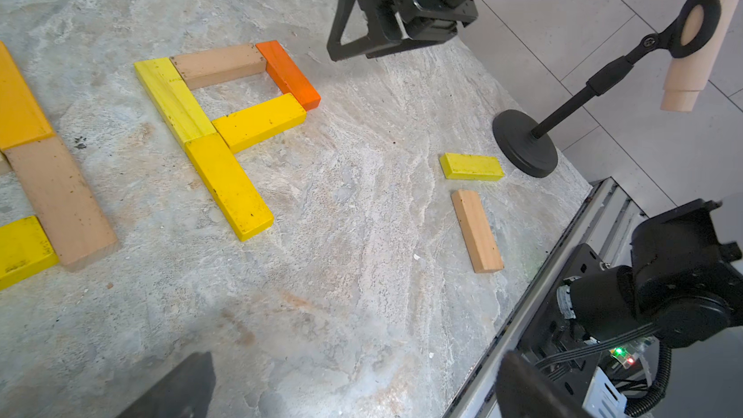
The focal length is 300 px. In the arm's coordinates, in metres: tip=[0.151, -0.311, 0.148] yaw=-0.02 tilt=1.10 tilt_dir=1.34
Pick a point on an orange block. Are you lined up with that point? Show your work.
Orange block: at (281, 68)
Where the gripper would land if lowered vertically: (275, 384)
Error right in the picture ≈ -0.038 m (measured in the arm's xy plane; from this camera angle, the point appears right of the landing spot)
Error up in the picture ≈ 0.276 m
Picture right, in the arm's axes = (cos(yaw), sin(yaw)) = (cos(-0.02), sin(-0.02)) = (1.000, -0.020)
Picture up, in the arm's axes = (-sin(yaw), cos(yaw)) = (0.020, 1.000)
Move = error right × picture right + error up × picture up = -0.038 × (1.000, -0.020) + 0.276 × (0.020, 1.000) = (-0.032, 0.277) m
Goal = tip + move = (0.151, -0.311) + (-0.032, 0.277) = (0.119, -0.034) m
Distance to move = √((-0.032)² + 0.277²) = 0.279 m
Lined up (within 0.02 m)? 0.279 ≥ 0.02, so no
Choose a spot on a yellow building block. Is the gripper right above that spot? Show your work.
Yellow building block: at (177, 105)
Where the gripper would land if lowered vertically: (275, 384)
Error right in the picture ≈ -0.115 m
Error up in the picture ≈ 0.192 m
Picture right, in the arm's axes = (cos(yaw), sin(yaw)) = (cos(-0.02), sin(-0.02)) = (1.000, -0.020)
Picture up, in the arm's axes = (-sin(yaw), cos(yaw)) = (0.020, 1.000)
Move = error right × picture right + error up × picture up = -0.115 × (1.000, -0.020) + 0.192 × (0.020, 1.000) = (-0.111, 0.194) m
Goal = tip + move = (0.151, -0.311) + (-0.111, 0.194) = (0.040, -0.117) m
Distance to move = √((-0.111)² + 0.194²) = 0.224 m
Lined up (within 0.02 m)? 0.224 ≥ 0.02, so no
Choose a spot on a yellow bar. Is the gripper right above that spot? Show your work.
Yellow bar: at (255, 124)
Where the gripper would land if lowered vertically: (275, 384)
Error right in the picture ≈ -0.051 m
Error up in the picture ≈ 0.194 m
Picture right, in the arm's axes = (cos(yaw), sin(yaw)) = (cos(-0.02), sin(-0.02)) = (1.000, -0.020)
Picture up, in the arm's axes = (-sin(yaw), cos(yaw)) = (0.020, 1.000)
Move = error right × picture right + error up × picture up = -0.051 × (1.000, -0.020) + 0.194 × (0.020, 1.000) = (-0.047, 0.195) m
Goal = tip + move = (0.151, -0.311) + (-0.047, 0.195) = (0.104, -0.116) m
Distance to move = √((-0.047)² + 0.195²) = 0.201 m
Lined up (within 0.02 m)? 0.201 ≥ 0.02, so no
